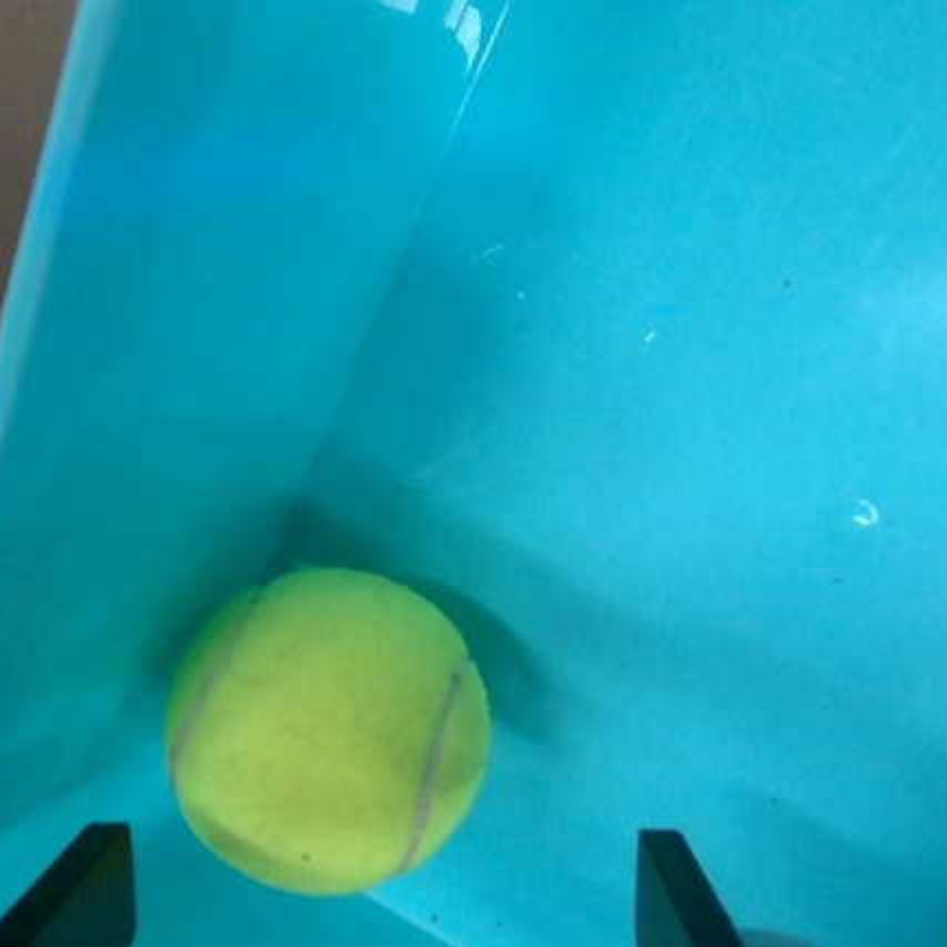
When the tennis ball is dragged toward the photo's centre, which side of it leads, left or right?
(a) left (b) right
b
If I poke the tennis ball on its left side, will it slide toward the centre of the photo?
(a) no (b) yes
b
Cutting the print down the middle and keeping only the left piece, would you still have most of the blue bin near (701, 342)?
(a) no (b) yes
a
